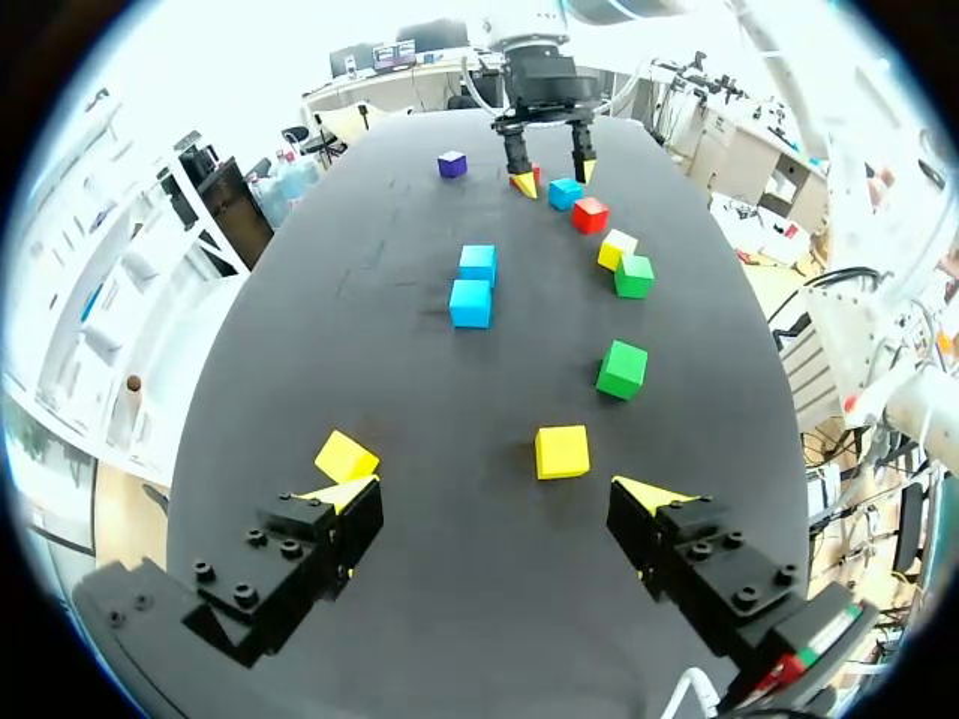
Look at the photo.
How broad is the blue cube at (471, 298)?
roughly 3.3 cm
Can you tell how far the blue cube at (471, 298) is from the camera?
roughly 25.2 cm
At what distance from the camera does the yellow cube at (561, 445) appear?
roughly 19.4 cm
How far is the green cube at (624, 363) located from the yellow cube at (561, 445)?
roughly 7.9 cm
